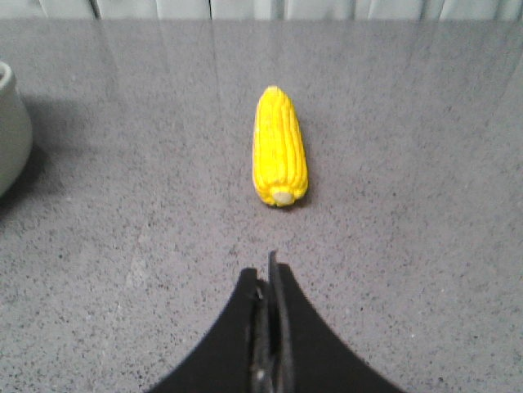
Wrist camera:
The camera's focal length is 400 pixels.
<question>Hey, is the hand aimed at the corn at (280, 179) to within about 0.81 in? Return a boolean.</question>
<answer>false</answer>
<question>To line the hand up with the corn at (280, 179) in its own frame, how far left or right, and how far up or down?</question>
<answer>right 0.015 m, then down 0.047 m</answer>
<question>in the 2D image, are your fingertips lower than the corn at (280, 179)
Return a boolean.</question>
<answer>true</answer>
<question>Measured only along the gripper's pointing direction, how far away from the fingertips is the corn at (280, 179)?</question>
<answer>around 0.237 m</answer>
